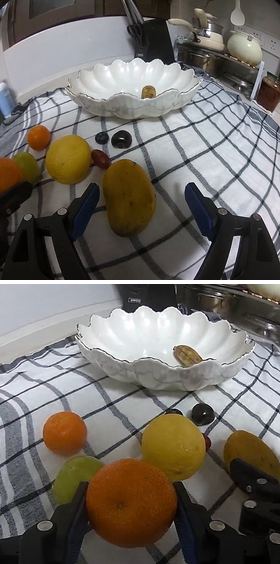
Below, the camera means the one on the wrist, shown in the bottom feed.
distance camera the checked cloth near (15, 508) About 154 millimeters.
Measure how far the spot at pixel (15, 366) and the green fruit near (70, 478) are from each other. About 330 millimeters.
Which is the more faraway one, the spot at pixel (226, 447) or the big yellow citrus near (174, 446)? The spot at pixel (226, 447).
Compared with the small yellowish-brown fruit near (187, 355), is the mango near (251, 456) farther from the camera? No.
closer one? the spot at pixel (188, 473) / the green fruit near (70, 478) The green fruit near (70, 478).
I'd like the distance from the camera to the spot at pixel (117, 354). About 357 millimeters.
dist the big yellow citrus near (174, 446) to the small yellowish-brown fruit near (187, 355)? About 202 millimeters.
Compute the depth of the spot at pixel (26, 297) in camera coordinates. About 349 millimeters.
